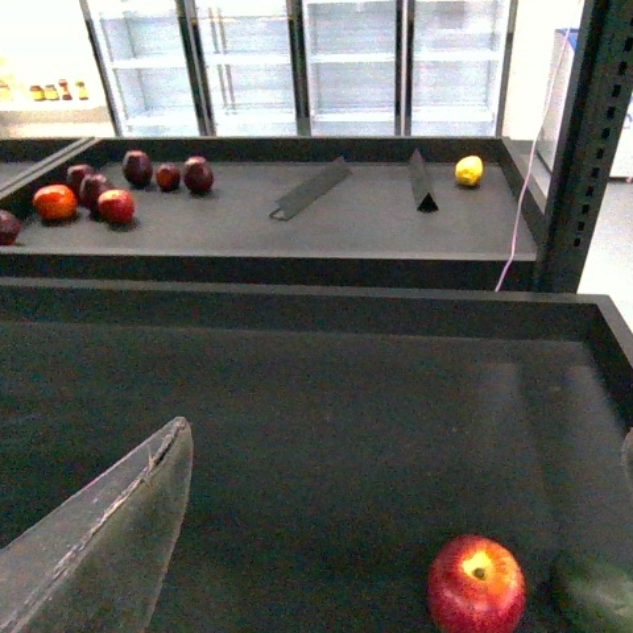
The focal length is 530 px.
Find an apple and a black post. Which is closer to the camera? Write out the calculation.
Apple: at (476, 580), depth ≈ 42.7 cm
Black post: at (615, 25), depth ≈ 59.5 cm
Depths: 42.7 < 59.5
Closer: apple
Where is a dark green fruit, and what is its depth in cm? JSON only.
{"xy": [599, 599], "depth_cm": 41.2}
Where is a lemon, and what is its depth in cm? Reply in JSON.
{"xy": [471, 168], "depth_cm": 132.3}
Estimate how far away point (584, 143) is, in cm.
67.9
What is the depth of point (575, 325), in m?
0.784
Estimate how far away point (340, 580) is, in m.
0.483
